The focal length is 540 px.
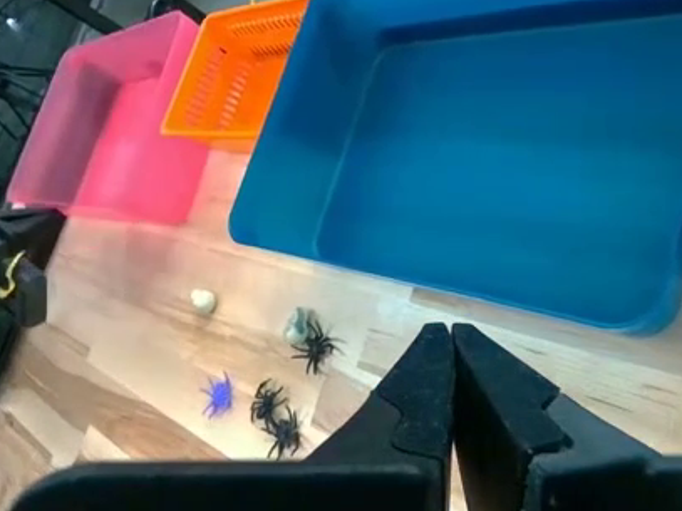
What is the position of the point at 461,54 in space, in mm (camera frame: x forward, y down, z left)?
(349, -132, -80)

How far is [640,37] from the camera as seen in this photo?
0.27m

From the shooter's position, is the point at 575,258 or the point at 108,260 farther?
the point at 108,260

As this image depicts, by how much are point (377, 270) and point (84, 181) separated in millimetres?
472

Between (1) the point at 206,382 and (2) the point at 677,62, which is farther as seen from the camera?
(1) the point at 206,382

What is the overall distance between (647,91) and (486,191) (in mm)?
98

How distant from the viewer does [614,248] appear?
24.9cm

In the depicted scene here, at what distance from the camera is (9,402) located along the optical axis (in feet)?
2.06

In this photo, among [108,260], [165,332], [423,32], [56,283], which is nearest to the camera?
[423,32]

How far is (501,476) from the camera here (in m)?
0.07

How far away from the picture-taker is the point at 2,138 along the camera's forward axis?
135.46 inches

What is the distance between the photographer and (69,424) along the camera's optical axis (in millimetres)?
534

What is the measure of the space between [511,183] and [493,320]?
7.9 cm

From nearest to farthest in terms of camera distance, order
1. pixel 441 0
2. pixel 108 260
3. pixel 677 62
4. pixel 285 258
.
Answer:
pixel 677 62 → pixel 441 0 → pixel 285 258 → pixel 108 260

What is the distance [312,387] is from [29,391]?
1.321ft

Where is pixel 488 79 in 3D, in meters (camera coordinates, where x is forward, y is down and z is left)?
(0.329, -0.110, -0.093)

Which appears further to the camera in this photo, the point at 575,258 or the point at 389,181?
the point at 389,181

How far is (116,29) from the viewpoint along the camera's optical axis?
2.55 meters

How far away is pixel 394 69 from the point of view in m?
0.39

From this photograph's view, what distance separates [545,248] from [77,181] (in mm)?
588

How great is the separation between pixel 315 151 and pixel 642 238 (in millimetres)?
219

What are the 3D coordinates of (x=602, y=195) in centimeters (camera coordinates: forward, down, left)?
(26.1, -3.1, -13.2)

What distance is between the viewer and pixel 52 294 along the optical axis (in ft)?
2.12
